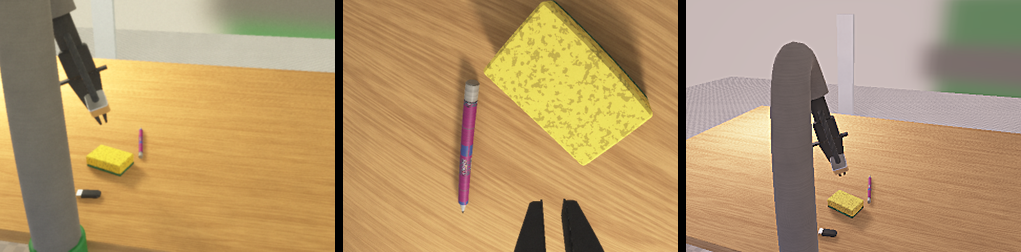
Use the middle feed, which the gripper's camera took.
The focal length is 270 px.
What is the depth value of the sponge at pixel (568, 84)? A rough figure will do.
~0.15 m
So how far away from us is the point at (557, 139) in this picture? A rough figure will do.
~0.17 m
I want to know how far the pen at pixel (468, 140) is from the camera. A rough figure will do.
~0.21 m
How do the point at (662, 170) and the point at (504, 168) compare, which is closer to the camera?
The point at (662, 170)
